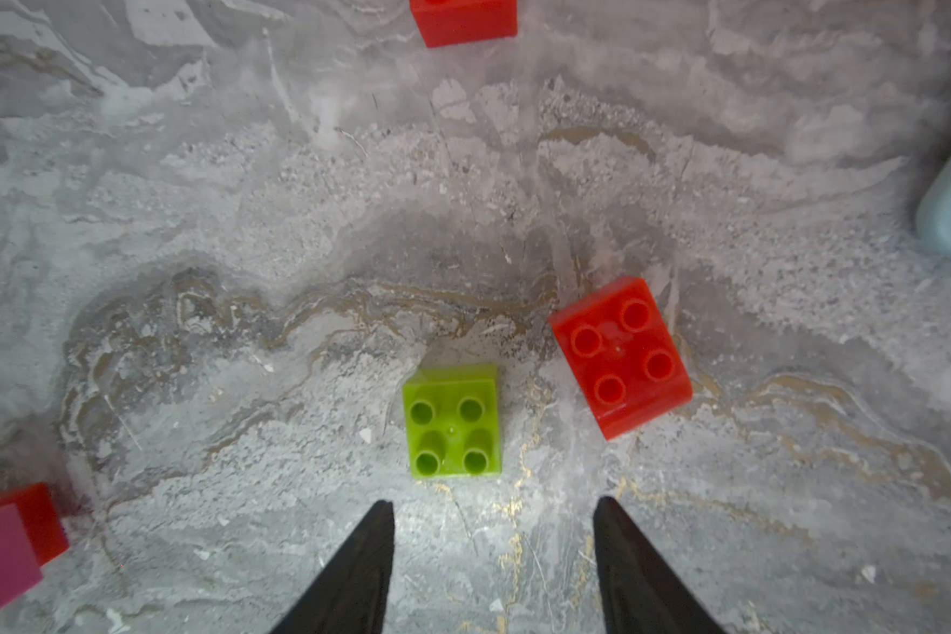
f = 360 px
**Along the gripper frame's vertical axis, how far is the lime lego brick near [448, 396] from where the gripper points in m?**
0.01 m up

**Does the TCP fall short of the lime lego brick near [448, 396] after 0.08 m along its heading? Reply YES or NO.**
NO

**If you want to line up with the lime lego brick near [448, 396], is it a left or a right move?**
left

